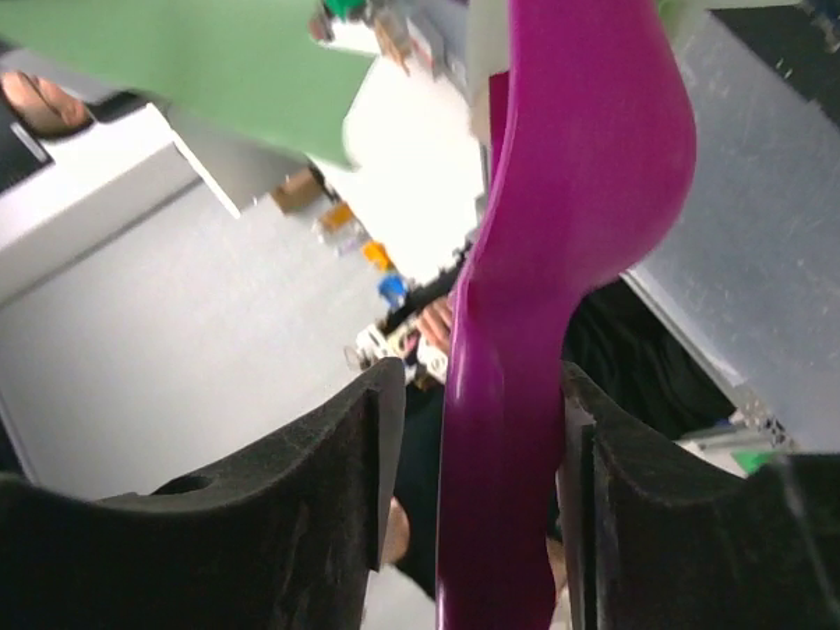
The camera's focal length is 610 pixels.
Prompt: From fingertips to the scoop, what's the distance in centimetres? Leave out the unit.
Response: 7.2

